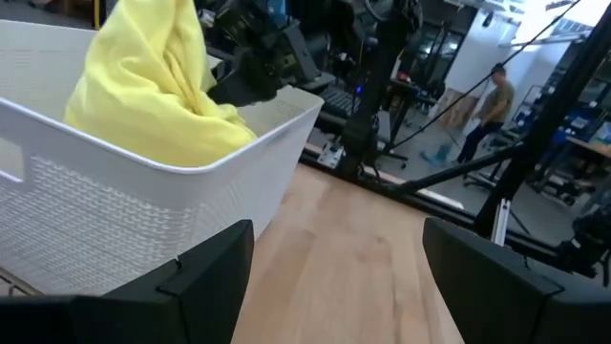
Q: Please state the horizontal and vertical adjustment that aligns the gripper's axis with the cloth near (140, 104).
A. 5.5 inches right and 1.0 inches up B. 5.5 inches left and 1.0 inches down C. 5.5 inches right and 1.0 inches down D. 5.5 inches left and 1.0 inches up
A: D.
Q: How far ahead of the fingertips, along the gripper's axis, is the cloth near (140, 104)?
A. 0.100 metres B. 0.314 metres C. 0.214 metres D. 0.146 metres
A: D.
